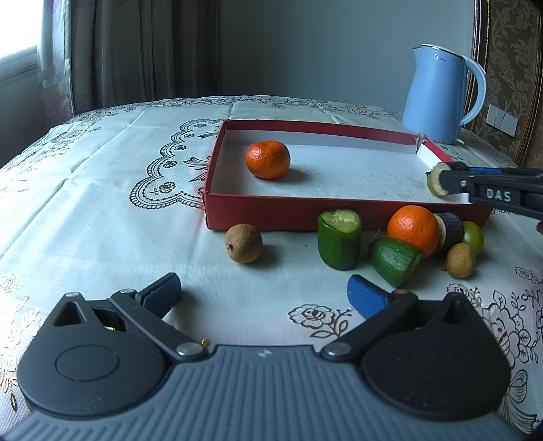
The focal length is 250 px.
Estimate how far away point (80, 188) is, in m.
0.235
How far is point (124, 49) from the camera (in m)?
0.613
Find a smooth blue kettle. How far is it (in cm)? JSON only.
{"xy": [437, 98], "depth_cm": 42.0}
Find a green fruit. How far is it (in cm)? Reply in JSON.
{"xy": [473, 235], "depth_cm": 16.3}
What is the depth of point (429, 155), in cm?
32.1
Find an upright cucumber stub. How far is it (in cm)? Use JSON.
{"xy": [339, 239], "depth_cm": 15.8}
